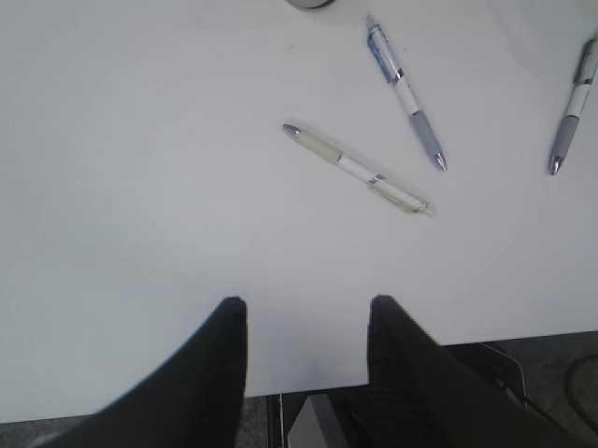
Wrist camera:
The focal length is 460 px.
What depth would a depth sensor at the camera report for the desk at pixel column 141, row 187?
36.6 cm

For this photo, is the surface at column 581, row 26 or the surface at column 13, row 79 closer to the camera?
the surface at column 13, row 79

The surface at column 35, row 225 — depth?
35.6 cm

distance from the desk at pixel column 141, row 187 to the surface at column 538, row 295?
34.1 cm

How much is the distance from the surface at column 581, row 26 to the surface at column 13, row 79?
48.8 cm

